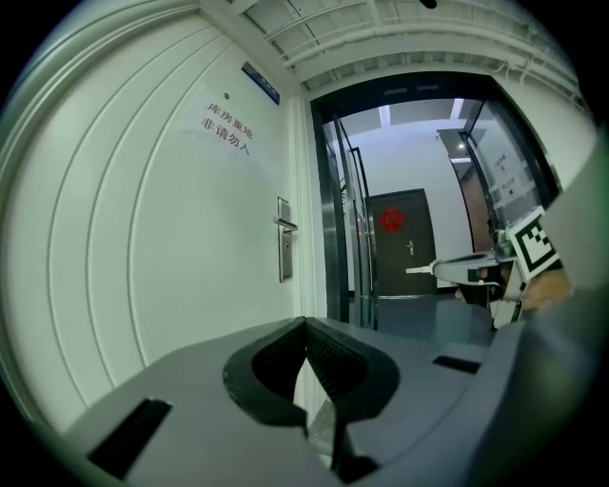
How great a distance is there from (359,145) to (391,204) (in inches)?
76.22

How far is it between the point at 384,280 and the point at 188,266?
11.496 feet

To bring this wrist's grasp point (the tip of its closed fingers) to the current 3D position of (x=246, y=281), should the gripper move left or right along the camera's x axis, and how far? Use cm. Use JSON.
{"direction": "left", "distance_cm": 17.5}

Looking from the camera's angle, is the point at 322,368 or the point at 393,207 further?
the point at 393,207

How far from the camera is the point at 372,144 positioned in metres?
3.232

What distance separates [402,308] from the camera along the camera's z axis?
2238 millimetres

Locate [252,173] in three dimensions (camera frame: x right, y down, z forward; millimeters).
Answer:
(-178, -245, 451)

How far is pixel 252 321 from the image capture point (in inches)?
15.28

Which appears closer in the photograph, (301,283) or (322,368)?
(322,368)

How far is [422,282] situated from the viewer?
2597 millimetres

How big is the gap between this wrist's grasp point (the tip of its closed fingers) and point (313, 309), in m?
0.571

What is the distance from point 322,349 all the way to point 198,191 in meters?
0.389

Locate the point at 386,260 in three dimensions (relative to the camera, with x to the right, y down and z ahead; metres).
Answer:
(1.869, 0.360, 2.983)

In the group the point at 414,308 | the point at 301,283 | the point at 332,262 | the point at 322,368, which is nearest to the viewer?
the point at 322,368

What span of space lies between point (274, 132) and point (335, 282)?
2.819 ft

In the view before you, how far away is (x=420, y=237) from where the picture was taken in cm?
268.8

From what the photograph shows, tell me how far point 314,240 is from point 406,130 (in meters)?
4.681

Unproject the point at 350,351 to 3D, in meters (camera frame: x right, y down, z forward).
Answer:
(0.024, 0.055, 0.062)

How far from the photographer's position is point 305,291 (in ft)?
1.992

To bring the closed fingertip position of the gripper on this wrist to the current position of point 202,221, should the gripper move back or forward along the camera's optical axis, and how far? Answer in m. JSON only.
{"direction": "forward", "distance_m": 0.185}

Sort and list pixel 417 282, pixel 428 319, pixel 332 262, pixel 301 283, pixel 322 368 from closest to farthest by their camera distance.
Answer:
pixel 322 368, pixel 301 283, pixel 332 262, pixel 428 319, pixel 417 282

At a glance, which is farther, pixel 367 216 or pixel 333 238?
pixel 367 216

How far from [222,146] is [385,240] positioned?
3.415 m

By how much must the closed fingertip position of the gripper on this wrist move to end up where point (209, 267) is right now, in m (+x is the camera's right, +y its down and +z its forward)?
(-0.232, 0.002, 0.192)

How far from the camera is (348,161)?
1126mm

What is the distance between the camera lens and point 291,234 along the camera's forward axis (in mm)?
603

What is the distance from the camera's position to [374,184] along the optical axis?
10.478ft
